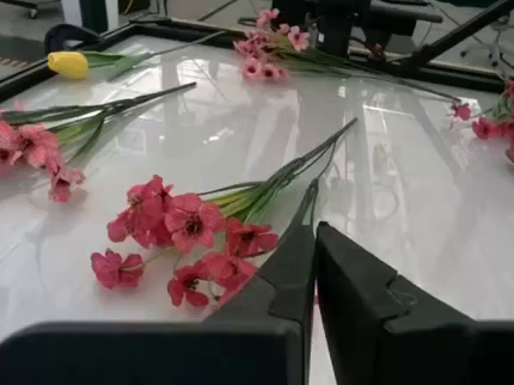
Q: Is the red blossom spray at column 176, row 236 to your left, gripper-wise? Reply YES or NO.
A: YES
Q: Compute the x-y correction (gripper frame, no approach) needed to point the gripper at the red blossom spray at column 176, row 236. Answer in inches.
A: You'd move 3.0 inches left and 2.5 inches down.
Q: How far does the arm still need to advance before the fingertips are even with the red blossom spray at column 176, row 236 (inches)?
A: The red blossom spray at column 176, row 236: 4.6 inches.
